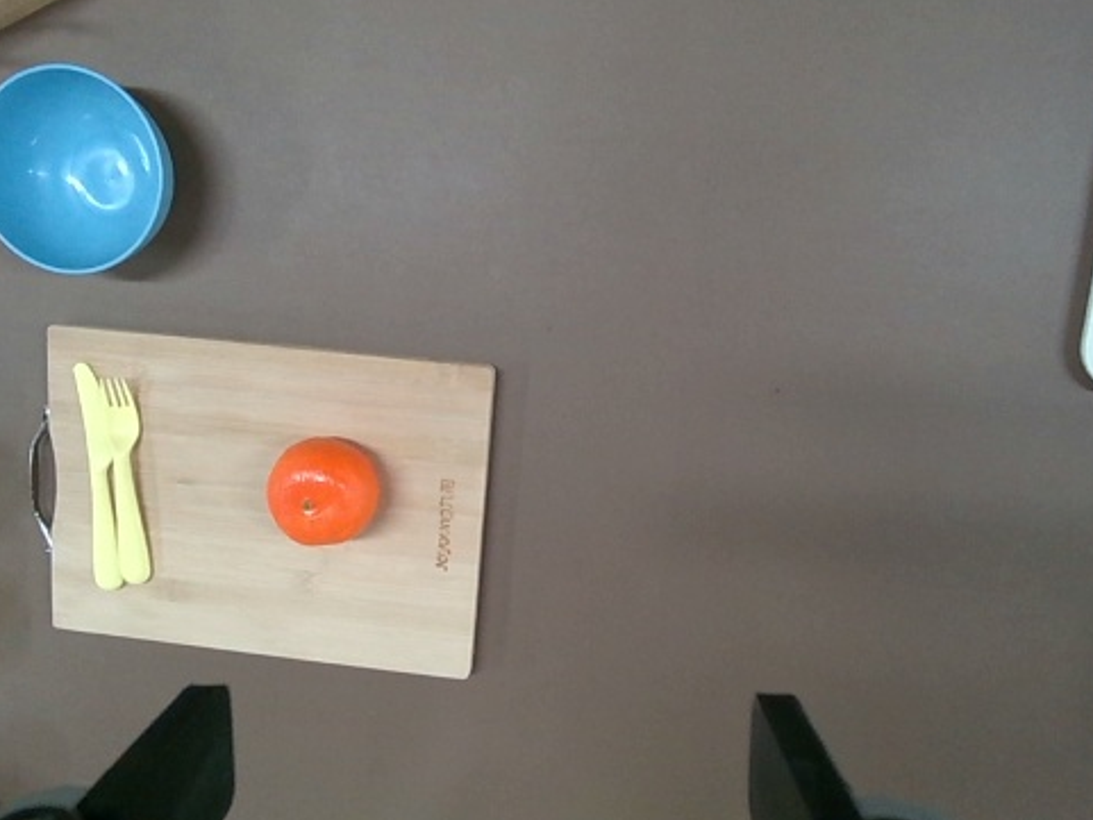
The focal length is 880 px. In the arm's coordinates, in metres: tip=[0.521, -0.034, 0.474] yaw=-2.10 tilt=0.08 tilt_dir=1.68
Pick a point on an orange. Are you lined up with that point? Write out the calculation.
Orange: at (326, 478)
Going straight down, the gripper lands at: (578, 404)
Offset right in the picture ≈ -0.167 m
Offset up in the picture ≈ -0.040 m
Picture right, in the arm's axes = (cos(yaw), sin(yaw)) = (cos(-2.10), sin(-2.10)) = (-0.505, -0.863)
Picture up, in the arm's axes = (-sin(yaw), cos(yaw)) = (0.863, -0.505)
Move = offset right · picture right + offset up · picture up = -0.167 · (-0.505, -0.863) + (-0.040) · (0.863, -0.505) = (0.050, 0.164) m
Target = tip + move = (0.521, -0.034) + (0.050, 0.164) = (0.571, 0.130) m
Length of the move = √(0.050² + 0.164²) = 0.171 m
Lined up (within 0.02 m)? 0.171 ≥ 0.02, so no
